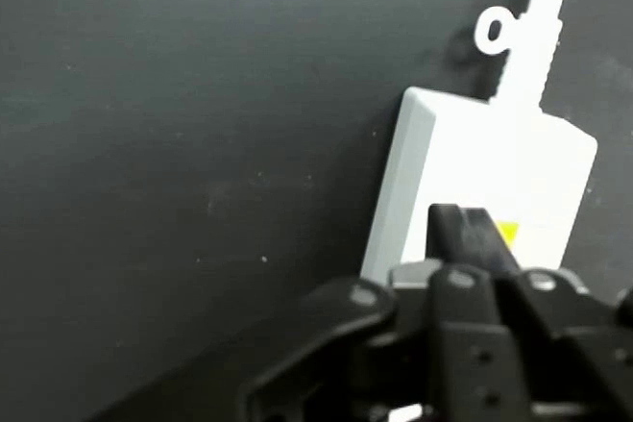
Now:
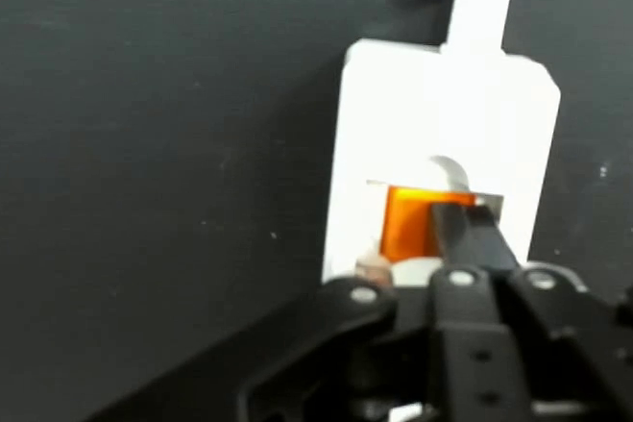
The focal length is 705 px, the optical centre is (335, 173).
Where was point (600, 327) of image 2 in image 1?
on the gripper
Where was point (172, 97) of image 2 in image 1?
[156, 150]
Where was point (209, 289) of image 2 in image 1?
[211, 320]
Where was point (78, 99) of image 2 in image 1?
[64, 166]
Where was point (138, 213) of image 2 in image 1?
[135, 263]
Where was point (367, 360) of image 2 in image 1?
on the gripper
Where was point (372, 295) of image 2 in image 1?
on the gripper
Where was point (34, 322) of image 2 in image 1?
[40, 388]
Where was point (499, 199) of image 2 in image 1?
moved
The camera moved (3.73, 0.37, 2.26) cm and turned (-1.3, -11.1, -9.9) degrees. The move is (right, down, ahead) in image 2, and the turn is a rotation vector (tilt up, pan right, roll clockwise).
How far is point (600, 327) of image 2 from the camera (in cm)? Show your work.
Same point in image 1: it moves with the camera, so can't triangulate
Depth ≈ 10.7 cm
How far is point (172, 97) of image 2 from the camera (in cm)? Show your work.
Same point in image 1: (156, 150)
Lens distortion: small
Corrected for the turn = (156, 150) rotated by (1.3, 11.1, 9.9) degrees = (303, 117)
Parallax in x = 303 - 172 = 131 px
Pixels from centre = 303 - 335 = -32 px
Depth = (focal length × move right - pixels from centre × move ahead) / parallax = (705 × 3.73 - (-32) × 2.26) / 131 = (2629.65 - (-72.32)) / 131 = 2701.97 / 131 = 20.6 cm
